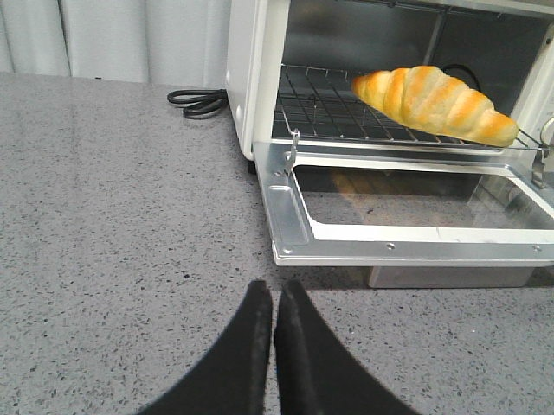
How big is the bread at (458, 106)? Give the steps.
Real span ≈ 15.1 cm
Opposite edges: (355, 78), (516, 123)
Span in pixels = √((516 - 355)² + (123 - 78)²) = 167 px
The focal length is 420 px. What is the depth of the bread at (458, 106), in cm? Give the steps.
Distance = focal length · real span / span in pixels = 420 · 15.1 / 167 = 38.0 cm
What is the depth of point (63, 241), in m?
0.313
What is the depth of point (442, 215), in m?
0.408
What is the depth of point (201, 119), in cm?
53.9
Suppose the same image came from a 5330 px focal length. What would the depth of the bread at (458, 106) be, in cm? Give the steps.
Distance = focal length · real span / span in pixels = 5330 · 15.1 / 167 = 481.9 cm
